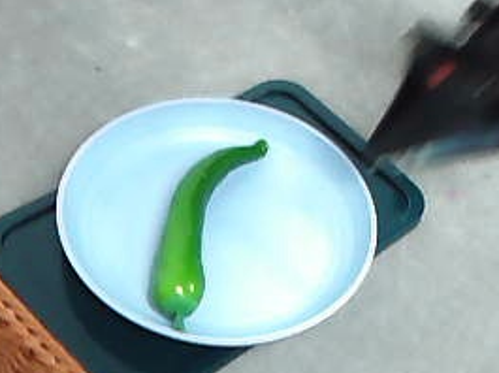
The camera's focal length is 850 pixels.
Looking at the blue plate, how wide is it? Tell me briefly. Around 0.202 m, I'd say.
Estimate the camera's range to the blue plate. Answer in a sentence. The blue plate sits about 0.571 m away.
